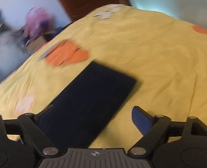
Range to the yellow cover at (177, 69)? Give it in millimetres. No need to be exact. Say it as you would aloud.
one hundred eighty-eight millimetres

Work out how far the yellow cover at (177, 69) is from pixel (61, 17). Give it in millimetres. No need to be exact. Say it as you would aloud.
two thousand one hundred thirty-four millimetres

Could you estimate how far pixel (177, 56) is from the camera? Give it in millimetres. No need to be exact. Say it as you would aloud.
two hundred one millimetres

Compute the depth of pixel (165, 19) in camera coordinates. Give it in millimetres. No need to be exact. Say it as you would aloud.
two hundred sixty-six millimetres

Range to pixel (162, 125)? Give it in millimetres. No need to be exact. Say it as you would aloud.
eighty-six millimetres

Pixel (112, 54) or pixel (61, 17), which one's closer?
pixel (112, 54)

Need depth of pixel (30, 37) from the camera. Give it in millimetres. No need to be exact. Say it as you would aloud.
one thousand six hundred twenty-eight millimetres

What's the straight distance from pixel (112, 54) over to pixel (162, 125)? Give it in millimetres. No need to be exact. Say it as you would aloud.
one hundred ninety-eight millimetres

